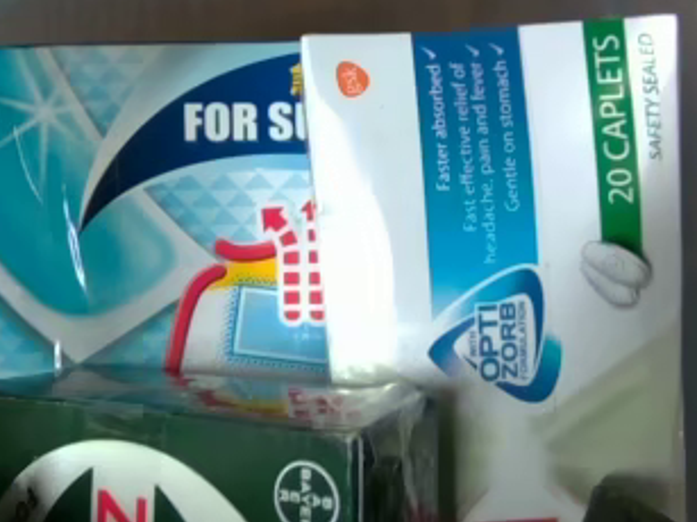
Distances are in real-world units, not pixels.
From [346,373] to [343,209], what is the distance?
21 millimetres

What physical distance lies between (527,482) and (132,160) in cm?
7.9

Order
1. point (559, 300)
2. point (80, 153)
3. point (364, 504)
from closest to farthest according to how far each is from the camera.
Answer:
point (364, 504) → point (559, 300) → point (80, 153)

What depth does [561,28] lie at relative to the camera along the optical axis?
10.0 cm

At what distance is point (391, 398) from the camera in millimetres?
88

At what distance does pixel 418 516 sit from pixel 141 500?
3.3cm

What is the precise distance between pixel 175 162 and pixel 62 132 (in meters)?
0.020

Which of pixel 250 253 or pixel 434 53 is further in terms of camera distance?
pixel 250 253

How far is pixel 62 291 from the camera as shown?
0.396 ft

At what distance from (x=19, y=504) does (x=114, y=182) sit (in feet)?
0.184

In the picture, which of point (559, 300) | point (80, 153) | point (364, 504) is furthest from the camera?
point (80, 153)

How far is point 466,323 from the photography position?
0.314 feet

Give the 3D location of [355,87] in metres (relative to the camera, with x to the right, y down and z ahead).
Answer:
(0.001, -0.023, 0.098)

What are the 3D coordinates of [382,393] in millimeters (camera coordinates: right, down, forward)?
(4, 16, 91)

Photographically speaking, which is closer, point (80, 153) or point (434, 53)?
point (434, 53)

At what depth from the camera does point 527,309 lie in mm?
96

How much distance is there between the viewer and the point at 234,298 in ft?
0.406

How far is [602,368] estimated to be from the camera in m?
0.096

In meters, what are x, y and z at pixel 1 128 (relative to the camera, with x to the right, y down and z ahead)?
(-0.059, -0.022, 0.119)

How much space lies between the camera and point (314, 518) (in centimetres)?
7.4

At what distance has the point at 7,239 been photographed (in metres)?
0.120
